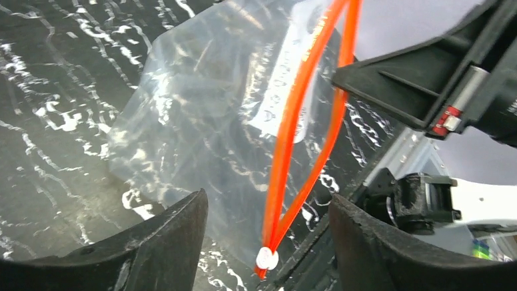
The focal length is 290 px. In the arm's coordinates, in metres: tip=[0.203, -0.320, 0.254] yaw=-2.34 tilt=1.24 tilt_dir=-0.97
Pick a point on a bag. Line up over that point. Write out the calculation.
Bag: at (193, 133)
Where the gripper would land: (168, 230)
Gap right in the picture ≈ 0.019 m
Gap up in the picture ≈ 0.131 m
Picture right, in the arm's axes = (cos(yaw), sin(yaw)) = (cos(-2.34), sin(-2.34)) = (-0.696, -0.718)
Picture up, in the arm's axes = (-sin(yaw), cos(yaw)) = (0.718, -0.696)
Move = gap right · picture right + gap up · picture up = 0.019 · (-0.696, -0.718) + 0.131 · (0.718, -0.696) = (0.081, -0.105) m
Goal = tip + move = (0.203, -0.320) + (0.081, -0.105) = (0.284, -0.425) m
Length of the move = √(0.081² + (-0.105)²) = 0.133 m
Lined up to begin with (within 0.02 m)? 0.133 ≥ 0.02, so no
